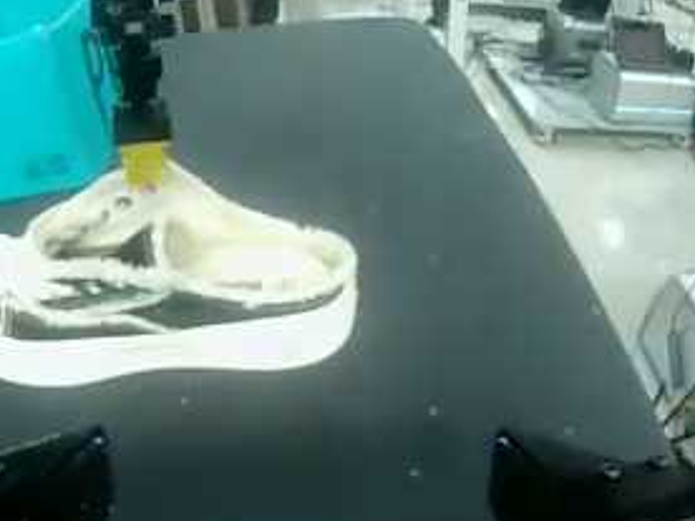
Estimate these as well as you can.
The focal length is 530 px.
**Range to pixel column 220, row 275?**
~318 millimetres

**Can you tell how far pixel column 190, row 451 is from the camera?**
~265 millimetres

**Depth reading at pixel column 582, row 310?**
~332 millimetres

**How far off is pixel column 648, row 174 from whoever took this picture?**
~1721 millimetres

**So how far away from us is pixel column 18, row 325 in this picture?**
~271 millimetres

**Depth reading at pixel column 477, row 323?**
~327 millimetres

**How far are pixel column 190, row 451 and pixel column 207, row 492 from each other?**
~27 millimetres

